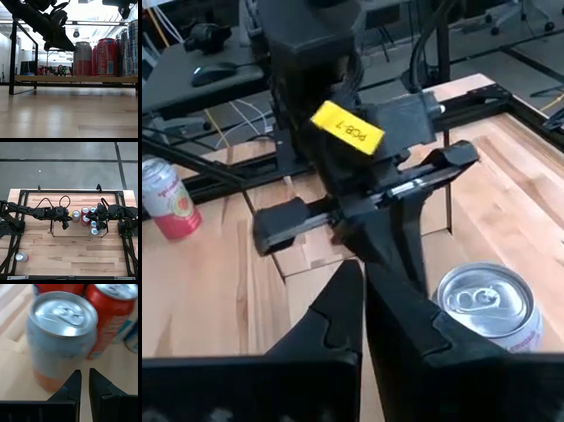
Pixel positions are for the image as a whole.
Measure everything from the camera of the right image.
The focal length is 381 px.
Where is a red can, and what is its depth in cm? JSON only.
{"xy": [166, 196], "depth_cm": 56.1}
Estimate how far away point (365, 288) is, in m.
0.087
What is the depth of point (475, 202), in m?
0.532
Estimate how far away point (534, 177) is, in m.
0.542
